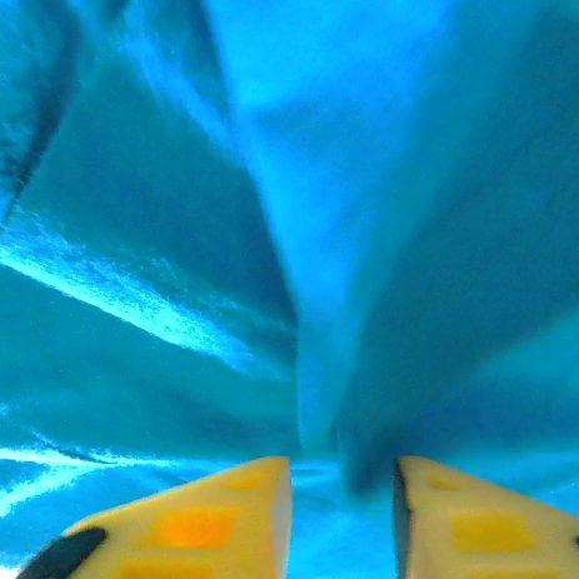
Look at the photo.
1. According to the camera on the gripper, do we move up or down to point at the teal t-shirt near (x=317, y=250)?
up
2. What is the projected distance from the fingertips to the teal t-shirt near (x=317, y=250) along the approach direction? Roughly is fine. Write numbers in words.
twenty-three millimetres
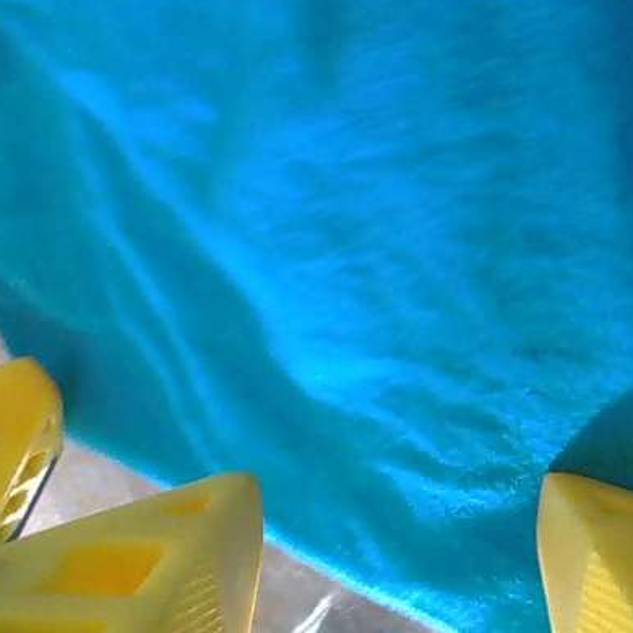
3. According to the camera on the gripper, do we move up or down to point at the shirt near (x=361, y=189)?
up
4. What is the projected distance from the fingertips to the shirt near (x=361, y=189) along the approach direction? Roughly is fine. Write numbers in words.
eighteen millimetres
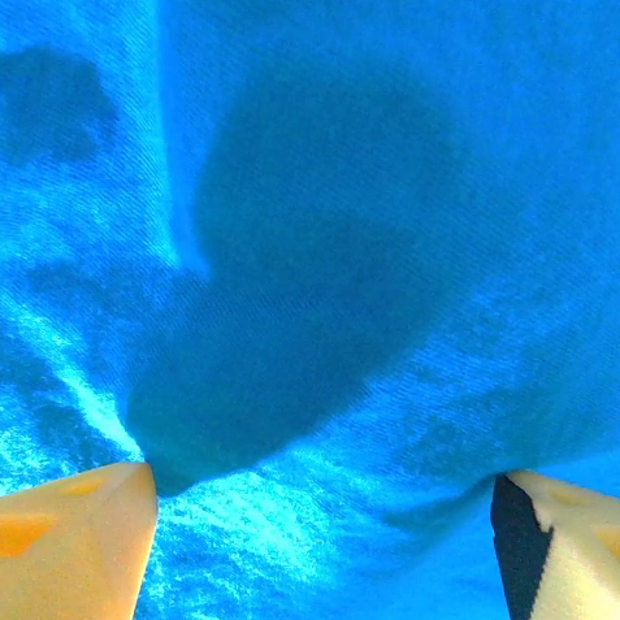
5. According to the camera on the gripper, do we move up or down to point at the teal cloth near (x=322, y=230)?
up
